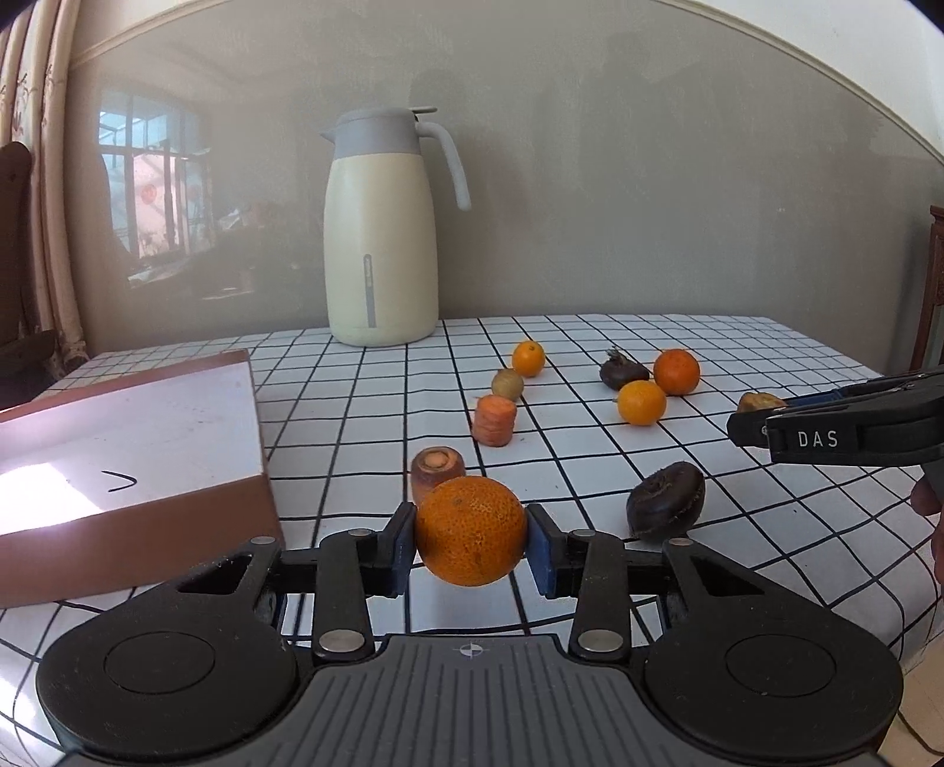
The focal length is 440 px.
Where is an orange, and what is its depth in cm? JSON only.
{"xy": [470, 534], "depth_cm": 12.4}
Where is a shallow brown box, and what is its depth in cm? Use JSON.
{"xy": [133, 480], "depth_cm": 23.8}
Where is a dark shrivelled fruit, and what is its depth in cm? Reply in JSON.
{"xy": [664, 507], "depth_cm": 18.8}
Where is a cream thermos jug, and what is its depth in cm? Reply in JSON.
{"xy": [382, 275], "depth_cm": 45.1}
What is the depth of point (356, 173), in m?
0.411
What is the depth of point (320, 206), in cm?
53.7
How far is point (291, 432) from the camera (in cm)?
31.3
